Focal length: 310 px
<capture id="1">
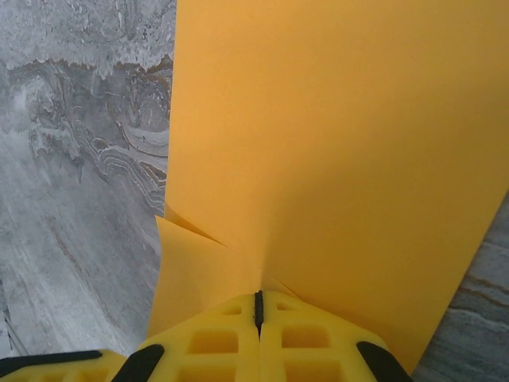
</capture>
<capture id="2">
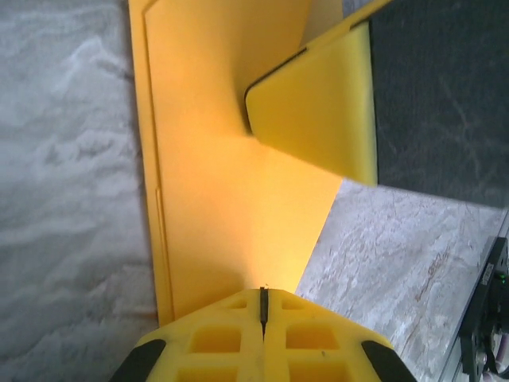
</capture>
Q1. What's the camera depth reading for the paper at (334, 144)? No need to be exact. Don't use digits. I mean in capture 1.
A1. Seven centimetres

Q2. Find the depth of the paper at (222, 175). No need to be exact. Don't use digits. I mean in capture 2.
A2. Nine centimetres

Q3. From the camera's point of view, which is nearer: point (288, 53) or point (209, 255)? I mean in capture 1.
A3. Point (288, 53)

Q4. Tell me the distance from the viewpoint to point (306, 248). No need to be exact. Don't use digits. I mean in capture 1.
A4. Eight centimetres

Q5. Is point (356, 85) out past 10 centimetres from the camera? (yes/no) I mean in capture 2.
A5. No

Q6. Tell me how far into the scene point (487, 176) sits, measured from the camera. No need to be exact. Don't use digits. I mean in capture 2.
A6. Seven centimetres

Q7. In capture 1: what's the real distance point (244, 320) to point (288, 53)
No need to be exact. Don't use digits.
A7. Six centimetres

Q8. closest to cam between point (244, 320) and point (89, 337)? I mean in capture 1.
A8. Point (244, 320)

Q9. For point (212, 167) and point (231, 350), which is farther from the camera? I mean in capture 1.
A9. Point (212, 167)

